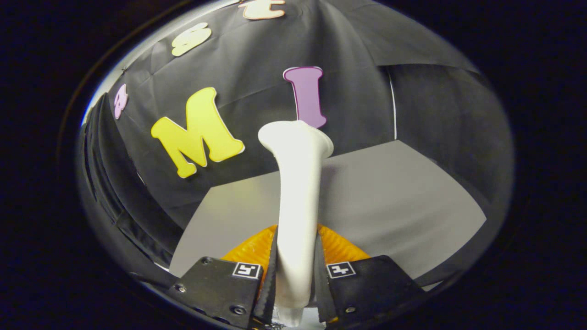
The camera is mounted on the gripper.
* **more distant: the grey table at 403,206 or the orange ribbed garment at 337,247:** the grey table
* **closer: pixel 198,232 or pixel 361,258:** pixel 361,258
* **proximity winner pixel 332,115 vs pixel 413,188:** pixel 413,188
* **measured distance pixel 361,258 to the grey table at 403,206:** 103 millimetres
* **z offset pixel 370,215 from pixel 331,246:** 48 millimetres
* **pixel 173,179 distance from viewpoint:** 495 millimetres
